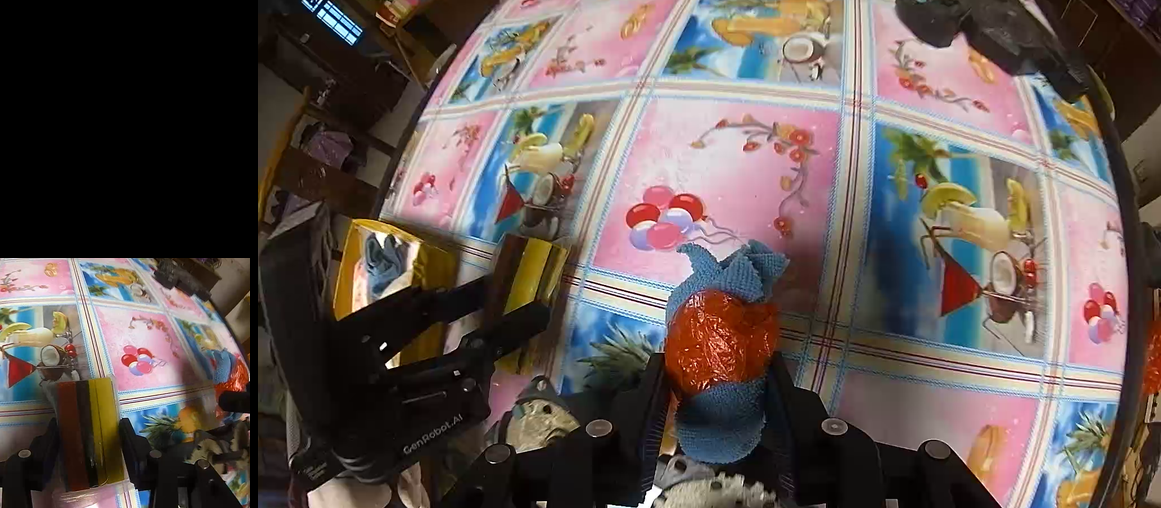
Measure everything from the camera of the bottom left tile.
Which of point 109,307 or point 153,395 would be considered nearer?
point 153,395

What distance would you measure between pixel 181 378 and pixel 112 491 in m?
0.158

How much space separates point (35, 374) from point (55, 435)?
7.0 cm

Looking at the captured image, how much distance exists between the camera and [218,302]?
1.296 meters

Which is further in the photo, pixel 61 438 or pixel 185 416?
pixel 185 416

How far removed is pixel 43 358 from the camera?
14.4 centimetres

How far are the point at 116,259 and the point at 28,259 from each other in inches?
7.84

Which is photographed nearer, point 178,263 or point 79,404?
point 79,404

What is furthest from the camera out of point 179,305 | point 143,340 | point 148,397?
point 179,305

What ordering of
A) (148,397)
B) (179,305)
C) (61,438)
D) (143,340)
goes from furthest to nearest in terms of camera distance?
(179,305), (143,340), (148,397), (61,438)

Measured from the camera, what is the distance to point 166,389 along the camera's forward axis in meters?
0.193

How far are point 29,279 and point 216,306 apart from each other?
51.5cm

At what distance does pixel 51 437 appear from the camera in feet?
0.283

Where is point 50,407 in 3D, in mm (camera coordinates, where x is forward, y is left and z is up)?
(129, 62, -21)

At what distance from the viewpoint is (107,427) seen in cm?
11.4

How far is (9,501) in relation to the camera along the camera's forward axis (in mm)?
38

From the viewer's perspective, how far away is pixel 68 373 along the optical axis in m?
0.149

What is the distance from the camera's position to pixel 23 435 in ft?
0.359

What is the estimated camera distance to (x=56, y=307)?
0.579 feet

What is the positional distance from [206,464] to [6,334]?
0.656 feet

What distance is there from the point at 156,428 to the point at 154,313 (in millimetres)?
182

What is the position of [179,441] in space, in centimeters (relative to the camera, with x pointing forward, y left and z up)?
(17.2, -6.4, -6.4)

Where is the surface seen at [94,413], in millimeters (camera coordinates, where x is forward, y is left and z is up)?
(114, 21, -21)
